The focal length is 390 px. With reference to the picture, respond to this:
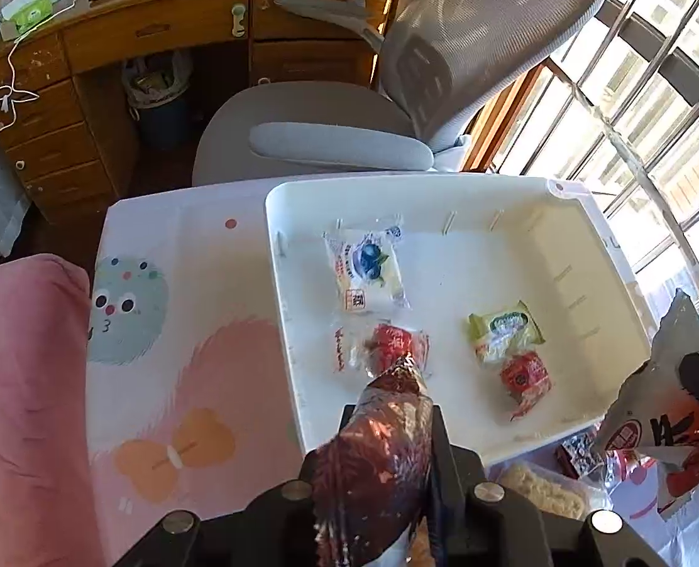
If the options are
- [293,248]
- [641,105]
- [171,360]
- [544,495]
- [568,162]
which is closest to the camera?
[544,495]

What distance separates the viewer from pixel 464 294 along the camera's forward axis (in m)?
0.376

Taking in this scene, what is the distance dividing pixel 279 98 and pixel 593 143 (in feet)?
2.192

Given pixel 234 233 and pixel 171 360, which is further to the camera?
pixel 234 233

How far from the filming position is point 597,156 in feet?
1.927

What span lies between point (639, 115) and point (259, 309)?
0.652m

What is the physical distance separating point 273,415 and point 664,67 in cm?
72.6

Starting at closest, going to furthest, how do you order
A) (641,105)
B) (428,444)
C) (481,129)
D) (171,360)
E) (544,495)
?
(428,444) < (544,495) < (171,360) < (641,105) < (481,129)

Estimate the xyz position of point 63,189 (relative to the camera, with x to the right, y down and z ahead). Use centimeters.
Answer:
(-96.5, -33.7, 101.2)

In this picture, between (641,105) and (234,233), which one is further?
(641,105)

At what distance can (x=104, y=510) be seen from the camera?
9.35 inches

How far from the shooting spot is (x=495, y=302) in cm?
37.7

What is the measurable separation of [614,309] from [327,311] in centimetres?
28.0

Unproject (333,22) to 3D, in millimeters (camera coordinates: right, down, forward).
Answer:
(-52, -622, 770)

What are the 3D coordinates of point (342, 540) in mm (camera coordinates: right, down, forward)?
(-3, 51, 65)

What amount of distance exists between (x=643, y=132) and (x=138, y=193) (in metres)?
1.436

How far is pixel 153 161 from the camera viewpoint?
1.296m

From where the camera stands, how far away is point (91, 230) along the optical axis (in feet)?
3.685

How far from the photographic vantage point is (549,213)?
1.288 ft

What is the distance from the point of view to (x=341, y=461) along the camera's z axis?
7.5 cm

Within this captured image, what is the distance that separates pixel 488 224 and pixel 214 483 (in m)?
0.376

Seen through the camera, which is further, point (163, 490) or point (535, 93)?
point (535, 93)

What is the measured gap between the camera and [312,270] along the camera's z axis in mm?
367
